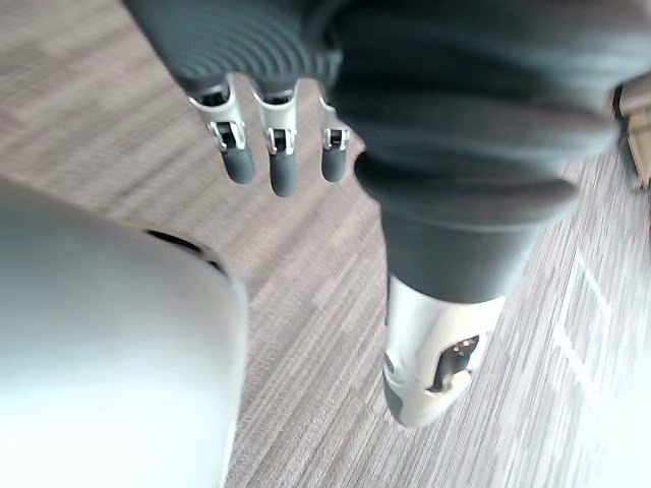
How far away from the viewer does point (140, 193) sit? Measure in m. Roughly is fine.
0.45 m.

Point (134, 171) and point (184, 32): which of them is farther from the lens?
Point (134, 171).

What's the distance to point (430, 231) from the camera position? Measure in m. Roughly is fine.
0.07 m.

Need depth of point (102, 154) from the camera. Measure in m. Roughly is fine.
0.43 m.

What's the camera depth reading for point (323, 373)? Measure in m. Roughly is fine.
0.55 m.

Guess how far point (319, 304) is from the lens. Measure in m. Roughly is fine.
0.57 m.

